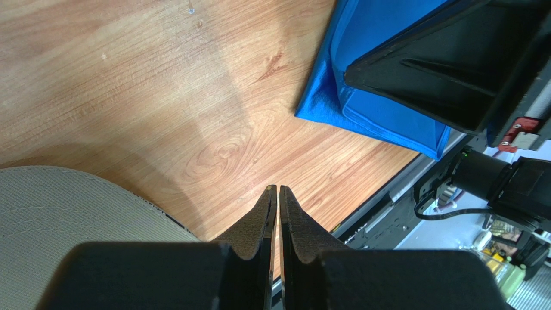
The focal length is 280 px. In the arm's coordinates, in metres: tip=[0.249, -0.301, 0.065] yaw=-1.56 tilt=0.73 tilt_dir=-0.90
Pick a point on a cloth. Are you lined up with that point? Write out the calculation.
Cloth: pixel (368, 20)
Spot straight below the gripper: (229, 154)
Offset right in the image ≈ 0.118 m
Offset up in the image ≈ 0.084 m
Image right, in the arm's axes = (cos(yaw), sin(yaw)) = (cos(-1.56), sin(-1.56)) = (0.011, -1.000)
Image up, in the arm's axes = (-sin(yaw), cos(yaw)) = (1.000, 0.011)
Move = offset right × image right + offset up × image up = 0.118 × (0.011, -1.000) + 0.084 × (1.000, 0.011) = (0.085, -0.117) m
New position = tip + move = (0.249, -0.301) + (0.085, -0.117) = (0.334, -0.418) m
Length of the move = √(0.085² + (-0.117)²) = 0.145 m
Lined up (within 0.02 m)? 0.145 ≥ 0.02, so no
